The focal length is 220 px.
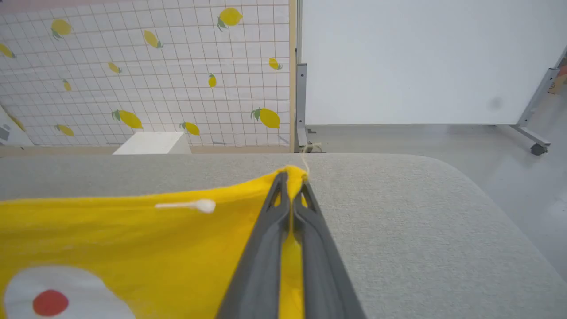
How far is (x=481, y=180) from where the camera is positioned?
0.85 m

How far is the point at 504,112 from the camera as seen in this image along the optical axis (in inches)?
41.78

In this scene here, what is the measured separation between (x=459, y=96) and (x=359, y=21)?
61.6cm

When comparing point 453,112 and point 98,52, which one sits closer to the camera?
point 98,52

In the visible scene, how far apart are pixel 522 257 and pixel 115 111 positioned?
123.1cm

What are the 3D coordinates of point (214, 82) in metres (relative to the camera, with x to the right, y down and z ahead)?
(-0.261, -0.288, 0.819)

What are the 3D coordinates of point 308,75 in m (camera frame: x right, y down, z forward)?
(0.112, -0.371, 0.978)

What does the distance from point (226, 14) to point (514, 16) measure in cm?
112.2

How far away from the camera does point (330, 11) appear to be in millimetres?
832

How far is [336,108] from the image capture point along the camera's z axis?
1067mm

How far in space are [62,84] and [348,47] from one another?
116.9 cm

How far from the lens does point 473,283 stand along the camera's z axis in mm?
228

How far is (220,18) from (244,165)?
57.1 cm

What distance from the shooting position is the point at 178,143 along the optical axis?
2.949ft

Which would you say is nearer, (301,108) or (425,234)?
(425,234)

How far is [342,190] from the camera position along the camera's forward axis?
33.6cm

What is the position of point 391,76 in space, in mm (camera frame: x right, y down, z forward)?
(484, -369, 972)

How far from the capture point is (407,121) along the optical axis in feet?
3.62

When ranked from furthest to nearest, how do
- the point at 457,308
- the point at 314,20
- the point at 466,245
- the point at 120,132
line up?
the point at 120,132
the point at 314,20
the point at 466,245
the point at 457,308

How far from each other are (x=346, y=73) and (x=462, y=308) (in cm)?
93.3

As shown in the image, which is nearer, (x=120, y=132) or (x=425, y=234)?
(x=425, y=234)

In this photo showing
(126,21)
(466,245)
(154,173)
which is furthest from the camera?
(126,21)

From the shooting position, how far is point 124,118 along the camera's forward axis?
2.995 feet
